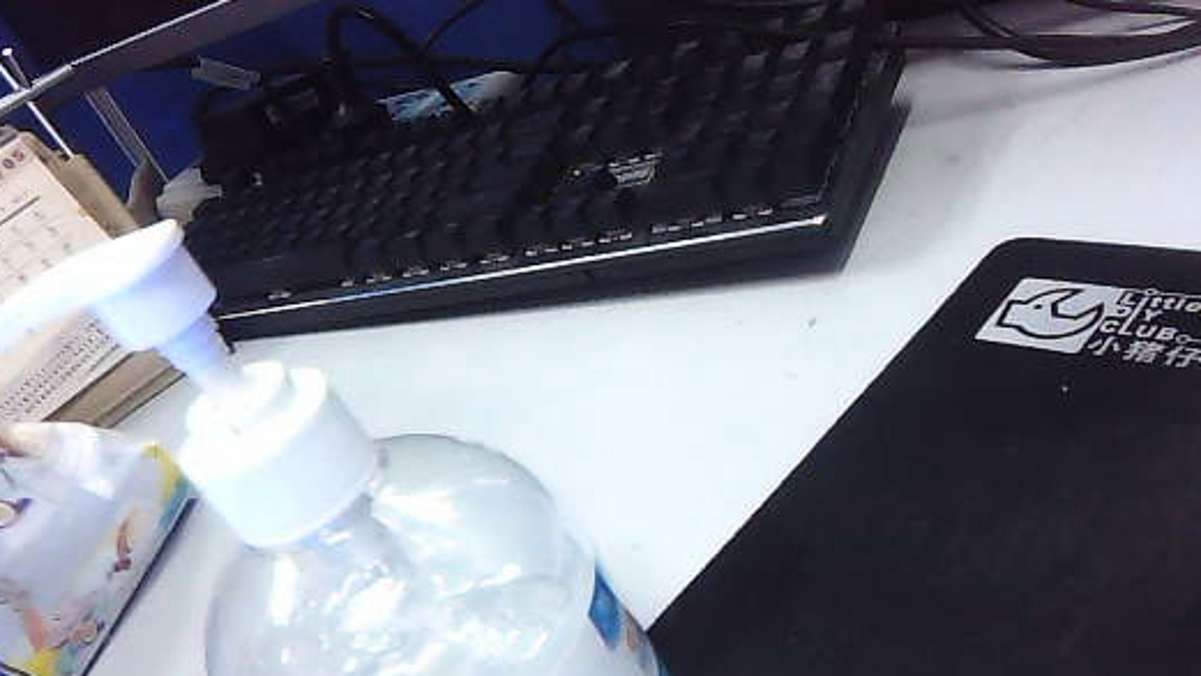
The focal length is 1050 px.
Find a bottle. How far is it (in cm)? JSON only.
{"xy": [432, 663], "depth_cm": 19.5}
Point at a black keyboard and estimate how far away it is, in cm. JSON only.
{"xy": [718, 155], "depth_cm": 40.4}
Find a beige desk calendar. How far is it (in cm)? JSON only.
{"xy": [10, 211], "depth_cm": 51.6}
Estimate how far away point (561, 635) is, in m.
0.21
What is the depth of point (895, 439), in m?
0.31
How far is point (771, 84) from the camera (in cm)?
42.3
